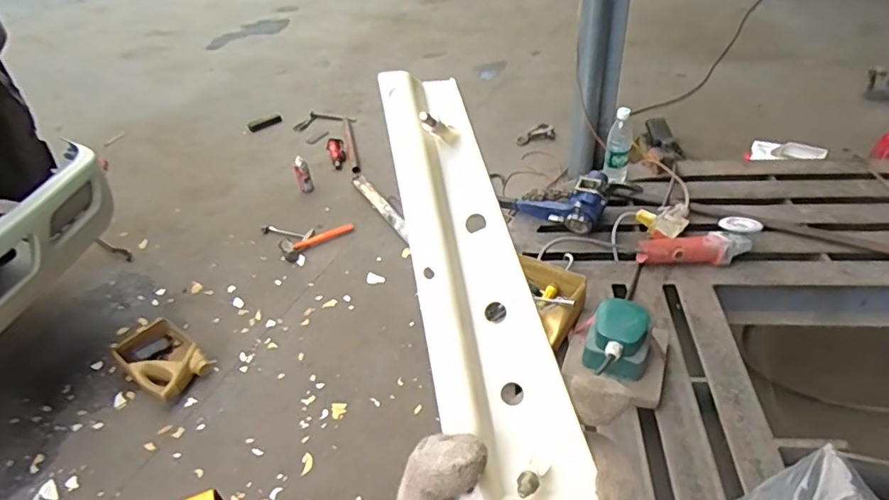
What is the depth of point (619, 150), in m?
1.504
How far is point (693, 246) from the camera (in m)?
1.280
